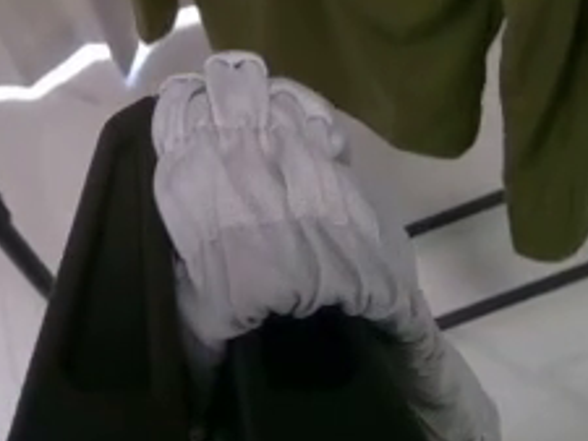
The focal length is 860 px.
Operator: How far does the spot at pixel x=3, y=66 lie from the point of view of this shot? [millimetres] Digits only.
Robot: 1467
Operator: Need depth of the spot at pixel x=563, y=160 from the camera. [millimetres] Digits only.
Robot: 716
Operator: Checking: how far is the spot at pixel x=578, y=100 from my camera right now? [millimetres] Digits only.
Robot: 655
